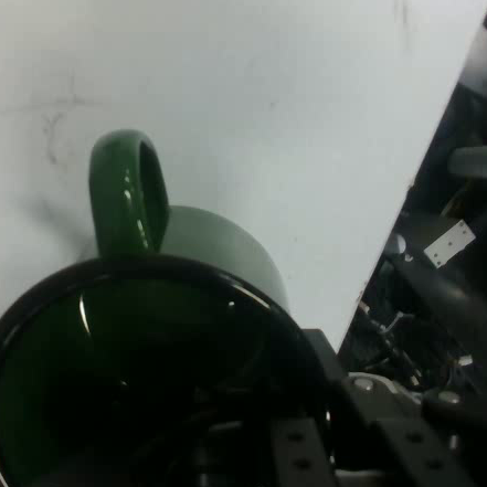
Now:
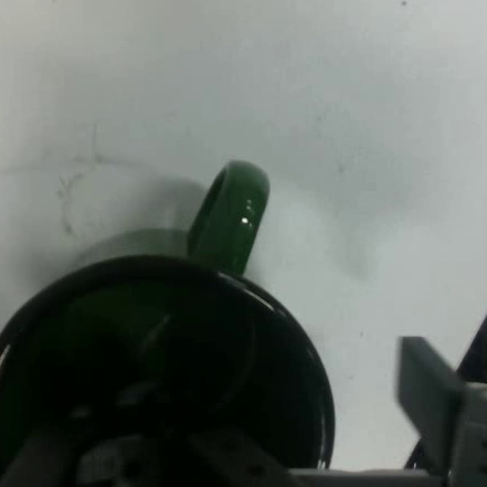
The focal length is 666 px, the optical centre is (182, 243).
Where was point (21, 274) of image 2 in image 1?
[14, 198]
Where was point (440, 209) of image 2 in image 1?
[351, 135]
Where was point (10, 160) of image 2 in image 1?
[4, 103]
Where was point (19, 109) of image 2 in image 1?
[10, 61]
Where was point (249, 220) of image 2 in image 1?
moved
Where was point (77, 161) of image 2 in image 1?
[59, 103]
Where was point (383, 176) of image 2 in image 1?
[305, 109]
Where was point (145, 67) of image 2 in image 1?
[112, 25]
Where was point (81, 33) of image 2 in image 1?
out of view
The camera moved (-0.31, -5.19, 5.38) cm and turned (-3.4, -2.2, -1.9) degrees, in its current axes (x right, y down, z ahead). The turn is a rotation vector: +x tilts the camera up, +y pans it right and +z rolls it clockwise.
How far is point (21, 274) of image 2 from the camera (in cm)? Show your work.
Same point in image 1: (14, 198)
Lens distortion: small
Corrected for the turn = (14, 198) rotated by (3.4, 2.2, 1.9) degrees = (42, 154)
Shift in y = 154 − 274 = -120 px
Pixels from centre = 154 − 243 = -89 px
Depth = (focal length × move down − pixels from centre × move ahead) ÷ shift = (666 × (-5.19) − (-89) × 5.38) ÷ (-120) = (-3456.54 − (-478.82)) ÷ (-120) = -2977.72 ÷ (-120) = 24.8 cm
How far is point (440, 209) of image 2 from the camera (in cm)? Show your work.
Same point in image 1: (351, 135)
Lens distortion: small
Corrected for the turn = (351, 135) rotated by (3.4, 2.2, 1.9) degrees = (385, 99)
Shift in y = 99 − 209 = -110 px
Pixels from centre = 99 − 243 = -144 px
Depth = (focal length × move down − pixels from centre × move ahead) ÷ shift = (666 × (-5.19) − (-144) × 5.38) ÷ (-110) = (-3456.54 − (-774.72)) ÷ (-110) = -2681.82 ÷ (-110) = 24.4 cm
